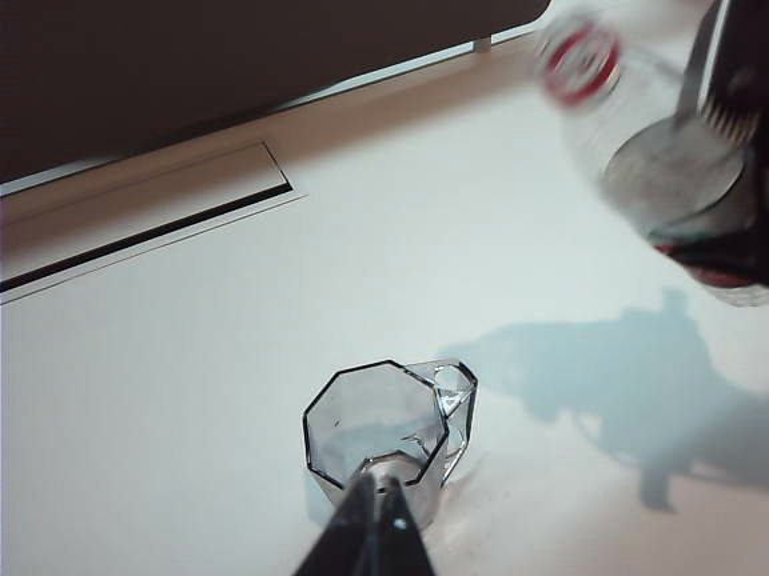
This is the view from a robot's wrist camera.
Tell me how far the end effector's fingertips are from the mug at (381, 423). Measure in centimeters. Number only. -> 30.6
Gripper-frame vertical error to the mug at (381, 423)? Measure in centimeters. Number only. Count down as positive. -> 20.4
